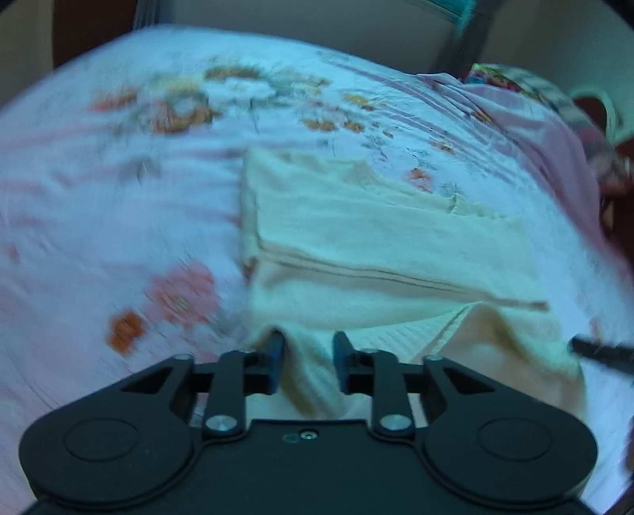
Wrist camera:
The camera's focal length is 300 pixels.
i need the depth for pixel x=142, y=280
197mm
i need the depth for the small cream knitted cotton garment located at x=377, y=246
264mm
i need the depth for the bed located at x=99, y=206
228mm
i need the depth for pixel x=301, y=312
210mm
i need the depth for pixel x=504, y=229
351mm
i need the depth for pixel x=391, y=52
1365mm
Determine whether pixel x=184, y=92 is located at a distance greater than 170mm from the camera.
Yes
